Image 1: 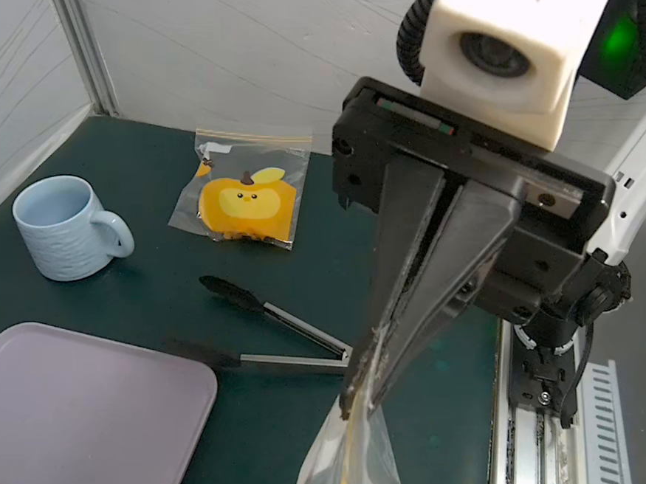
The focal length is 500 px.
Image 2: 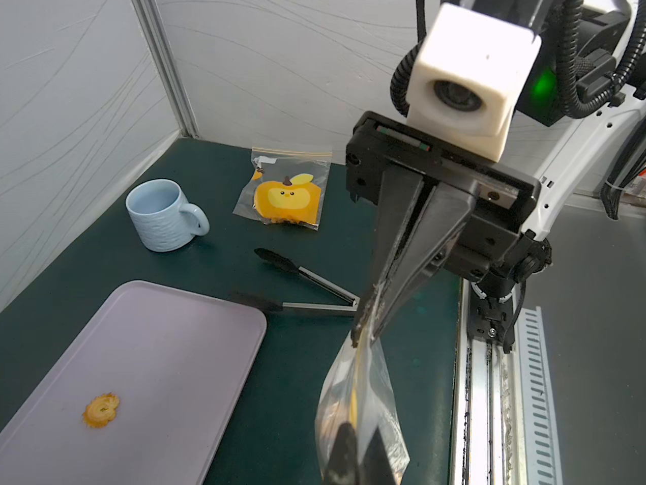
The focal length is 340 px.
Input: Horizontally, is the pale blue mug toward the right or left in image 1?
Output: left
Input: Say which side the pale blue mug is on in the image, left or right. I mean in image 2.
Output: left
